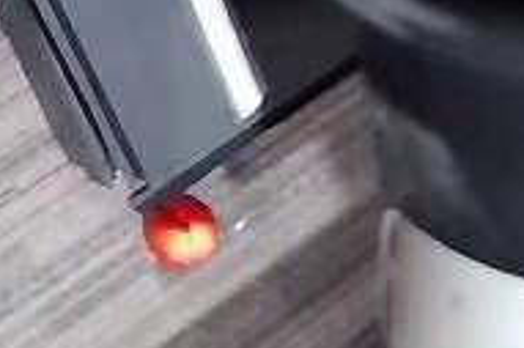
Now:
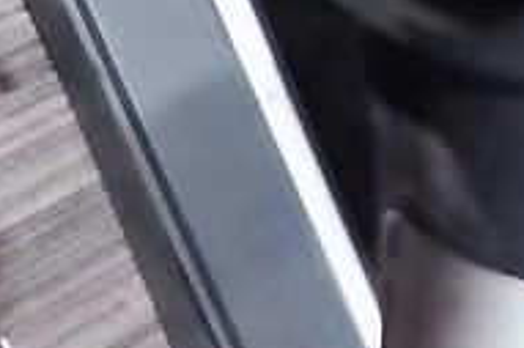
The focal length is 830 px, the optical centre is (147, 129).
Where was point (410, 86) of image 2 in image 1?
on the gripper
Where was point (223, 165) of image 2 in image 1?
out of view
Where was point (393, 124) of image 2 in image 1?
on the gripper
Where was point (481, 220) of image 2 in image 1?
on the gripper
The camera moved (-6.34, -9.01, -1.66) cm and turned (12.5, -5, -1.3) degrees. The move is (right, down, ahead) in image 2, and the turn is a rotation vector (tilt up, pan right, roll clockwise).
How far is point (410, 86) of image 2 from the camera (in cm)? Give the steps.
Match in image 1: it moves with the camera, so can't triangulate
Depth ≈ 7.2 cm
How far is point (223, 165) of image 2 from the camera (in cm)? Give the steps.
Match in image 1: out of view, so can't triangulate
Depth ≈ 51.1 cm
